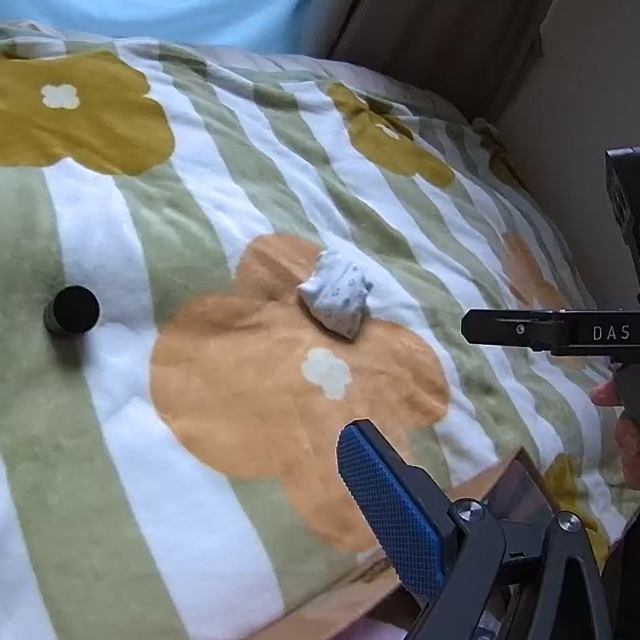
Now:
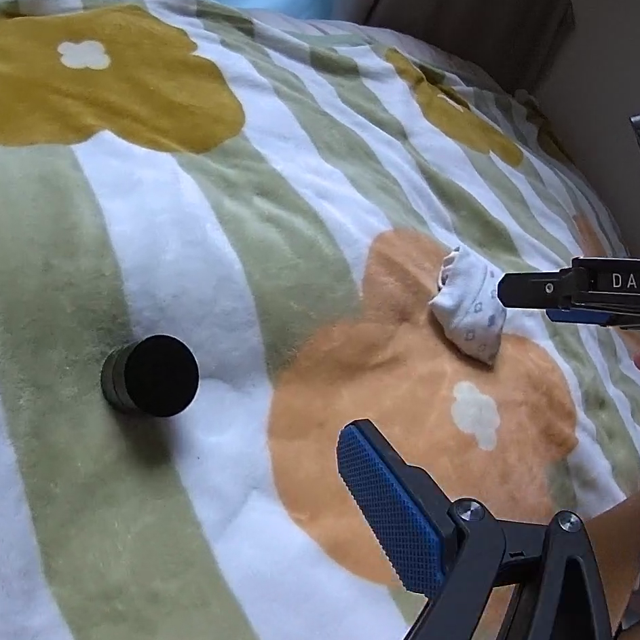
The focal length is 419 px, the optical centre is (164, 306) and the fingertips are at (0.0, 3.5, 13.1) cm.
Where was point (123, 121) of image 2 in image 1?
[82, 150]
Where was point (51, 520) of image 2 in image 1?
[3, 392]
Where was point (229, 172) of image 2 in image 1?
[151, 189]
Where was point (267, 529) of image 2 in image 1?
[141, 420]
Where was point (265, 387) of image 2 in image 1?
[151, 331]
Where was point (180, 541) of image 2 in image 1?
[81, 417]
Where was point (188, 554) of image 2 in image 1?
[84, 425]
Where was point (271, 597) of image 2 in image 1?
[138, 464]
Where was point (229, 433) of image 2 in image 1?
[123, 357]
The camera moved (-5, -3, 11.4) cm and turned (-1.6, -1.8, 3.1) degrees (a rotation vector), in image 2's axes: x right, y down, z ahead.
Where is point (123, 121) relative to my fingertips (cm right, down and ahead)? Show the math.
Same point in image 1: (82, 150)
Lens distortion: too large to triangulate
Depth by eye: about 27.0 cm
Right of the camera: about -2.9 cm
Down from the camera: about -12.9 cm
Offset = (right, down, depth) - fingertips = (-2.9, -12.9, 27.0) - (0.0, 3.5, 13.1) = (-2.9, -16.4, 13.9) cm
Would the fingertips close on that exact spot? no
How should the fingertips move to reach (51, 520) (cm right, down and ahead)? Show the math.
Same point in image 1: (3, 392)
Lens distortion: too large to triangulate
Depth by eye: about 14.1 cm
Right of the camera: about -4.3 cm
Down from the camera: about 8.2 cm
Offset = (right, down, depth) - fingertips = (-4.3, 8.2, 14.1) - (0.0, 3.5, 13.1) = (-4.3, 4.7, 1.0) cm
Would the fingertips close on that exact spot? no
